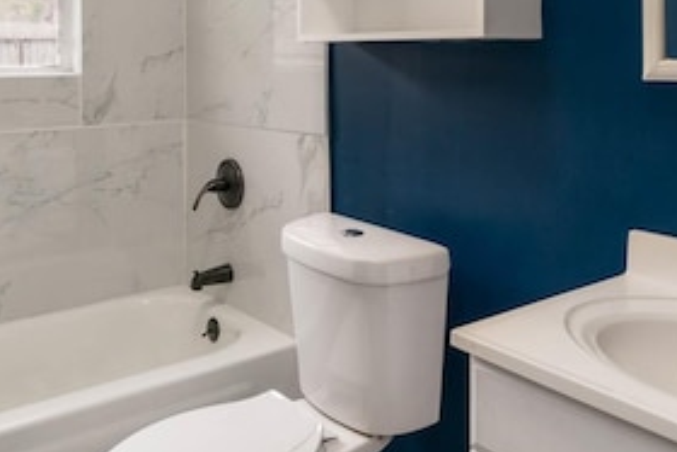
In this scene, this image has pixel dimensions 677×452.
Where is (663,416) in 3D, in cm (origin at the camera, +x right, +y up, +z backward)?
(38, -22, -92)

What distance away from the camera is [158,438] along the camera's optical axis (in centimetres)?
164

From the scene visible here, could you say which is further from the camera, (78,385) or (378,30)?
(78,385)

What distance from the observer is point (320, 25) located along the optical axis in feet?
6.22

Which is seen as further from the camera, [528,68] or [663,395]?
[528,68]

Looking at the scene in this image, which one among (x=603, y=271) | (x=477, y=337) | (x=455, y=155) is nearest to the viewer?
(x=477, y=337)

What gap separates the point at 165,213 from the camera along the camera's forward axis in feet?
9.16

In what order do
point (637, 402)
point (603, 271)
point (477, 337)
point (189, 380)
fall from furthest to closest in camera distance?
point (189, 380)
point (603, 271)
point (477, 337)
point (637, 402)

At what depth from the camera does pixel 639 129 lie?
138cm

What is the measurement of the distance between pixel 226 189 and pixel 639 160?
148 centimetres

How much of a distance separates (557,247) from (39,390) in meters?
1.79

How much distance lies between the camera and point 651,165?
1375mm

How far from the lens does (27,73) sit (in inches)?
95.8

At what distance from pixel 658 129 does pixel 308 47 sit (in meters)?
1.11

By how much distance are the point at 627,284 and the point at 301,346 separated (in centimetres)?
77

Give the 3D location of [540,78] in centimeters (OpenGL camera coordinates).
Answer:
(43, 31, -153)

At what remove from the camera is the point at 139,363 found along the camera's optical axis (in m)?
2.70

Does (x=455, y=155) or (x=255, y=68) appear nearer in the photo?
(x=455, y=155)

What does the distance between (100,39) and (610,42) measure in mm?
1795

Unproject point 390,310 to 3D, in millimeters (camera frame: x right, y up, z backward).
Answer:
(113, -175, -1644)

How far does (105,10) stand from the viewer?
2522 millimetres

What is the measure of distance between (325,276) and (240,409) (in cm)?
36

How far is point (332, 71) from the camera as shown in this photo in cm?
211
